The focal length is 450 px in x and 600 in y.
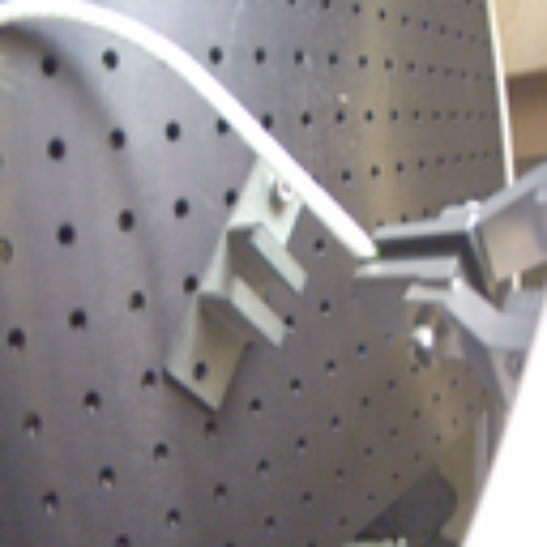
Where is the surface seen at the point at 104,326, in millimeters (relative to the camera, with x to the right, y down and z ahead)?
(-68, 15, 167)

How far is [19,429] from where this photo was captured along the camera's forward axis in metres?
0.146

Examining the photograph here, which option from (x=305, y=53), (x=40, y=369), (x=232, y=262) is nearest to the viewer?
(x=40, y=369)

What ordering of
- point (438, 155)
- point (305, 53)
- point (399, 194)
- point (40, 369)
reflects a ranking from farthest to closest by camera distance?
point (438, 155) → point (399, 194) → point (305, 53) → point (40, 369)

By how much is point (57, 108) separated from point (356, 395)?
19.4cm

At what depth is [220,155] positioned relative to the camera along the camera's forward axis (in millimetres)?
197

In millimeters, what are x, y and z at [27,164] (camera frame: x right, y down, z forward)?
(-92, -31, 147)

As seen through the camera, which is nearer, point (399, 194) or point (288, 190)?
point (288, 190)

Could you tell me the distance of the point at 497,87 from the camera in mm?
372

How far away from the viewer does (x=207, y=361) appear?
0.631 feet

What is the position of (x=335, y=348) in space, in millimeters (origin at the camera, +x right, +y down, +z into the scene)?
(32, 29, 244)

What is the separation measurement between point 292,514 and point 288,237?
0.112 m

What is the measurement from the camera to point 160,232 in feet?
0.594

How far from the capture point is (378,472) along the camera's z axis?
273 mm

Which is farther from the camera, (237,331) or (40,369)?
(237,331)

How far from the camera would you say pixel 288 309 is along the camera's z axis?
223mm

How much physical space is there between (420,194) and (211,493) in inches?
7.69

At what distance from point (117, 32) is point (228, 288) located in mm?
84

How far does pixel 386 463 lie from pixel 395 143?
0.508ft

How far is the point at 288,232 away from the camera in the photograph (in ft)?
0.713

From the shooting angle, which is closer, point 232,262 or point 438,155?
point 232,262

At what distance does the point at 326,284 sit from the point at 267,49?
3.81 inches

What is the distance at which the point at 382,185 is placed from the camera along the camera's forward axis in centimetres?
26.5
